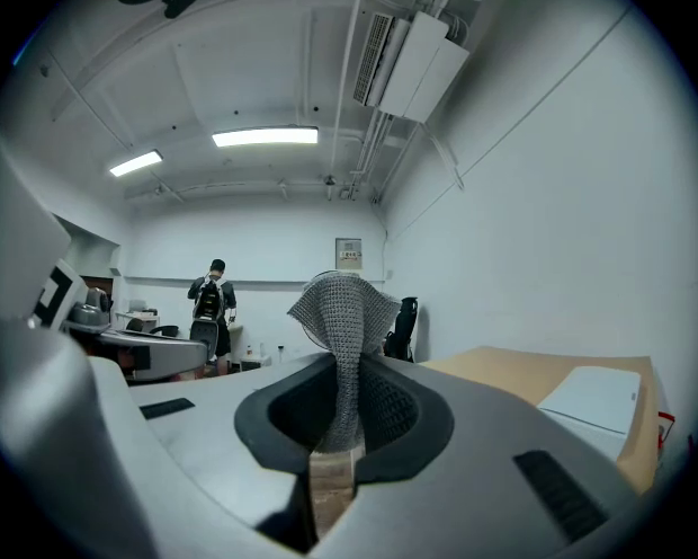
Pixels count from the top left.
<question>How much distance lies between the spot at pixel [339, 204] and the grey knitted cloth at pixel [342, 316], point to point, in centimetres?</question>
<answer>311</answer>
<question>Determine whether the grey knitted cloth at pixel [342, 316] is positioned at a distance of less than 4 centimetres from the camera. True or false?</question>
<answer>false</answer>
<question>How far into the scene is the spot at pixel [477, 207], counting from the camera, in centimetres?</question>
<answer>107</answer>
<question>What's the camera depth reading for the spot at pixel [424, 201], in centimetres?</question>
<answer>175</answer>
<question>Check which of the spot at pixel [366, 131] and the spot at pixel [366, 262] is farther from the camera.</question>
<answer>spot at pixel [366, 262]</answer>
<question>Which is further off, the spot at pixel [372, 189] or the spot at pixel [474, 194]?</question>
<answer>spot at pixel [372, 189]</answer>
